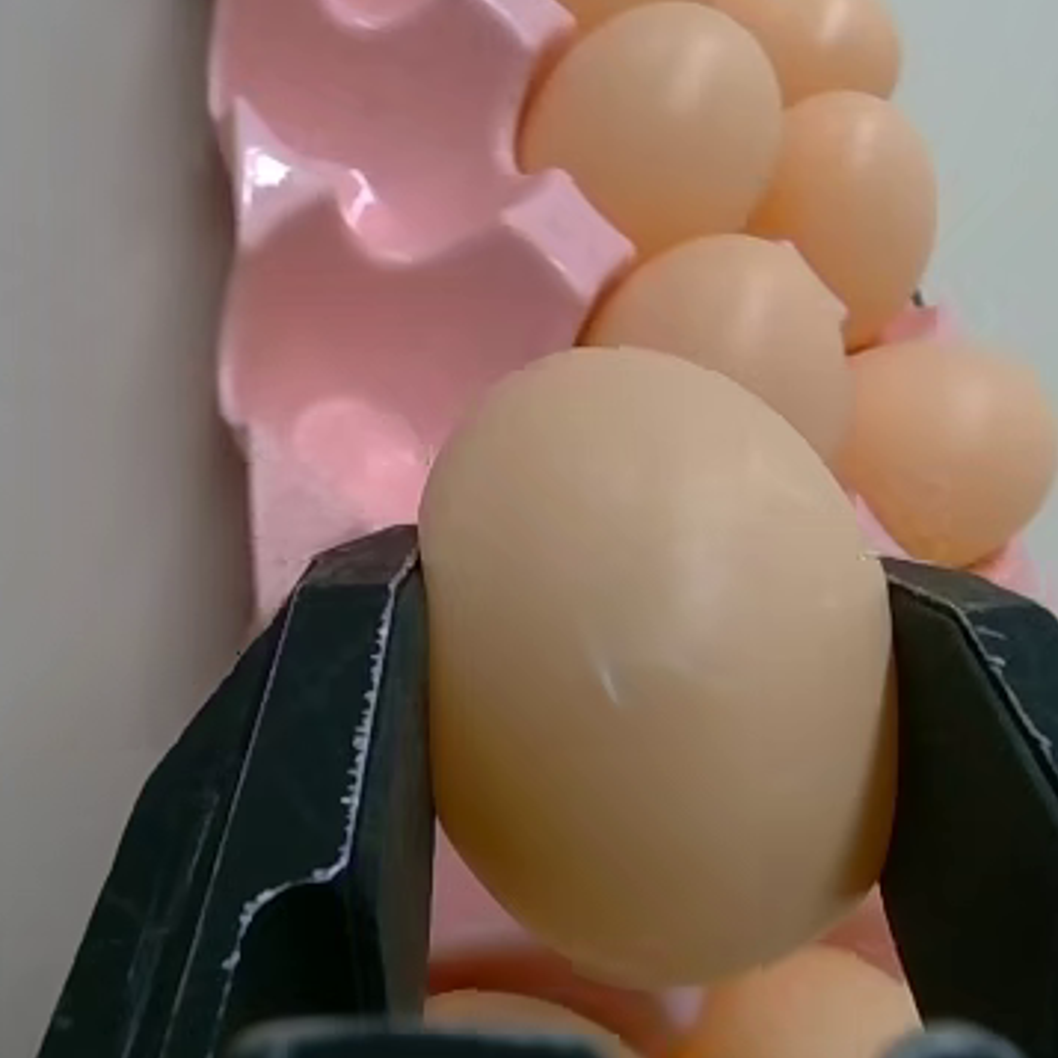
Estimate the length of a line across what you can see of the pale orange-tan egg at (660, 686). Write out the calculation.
Actual size ≈ 4.8 cm
Edges: (640, 351), (679, 984)
Size in the image = sqrt((679 - 640)^2 + (984 - 351)^2) = 634 px
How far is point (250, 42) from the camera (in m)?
0.169
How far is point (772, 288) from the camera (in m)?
0.157
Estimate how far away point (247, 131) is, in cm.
15.0
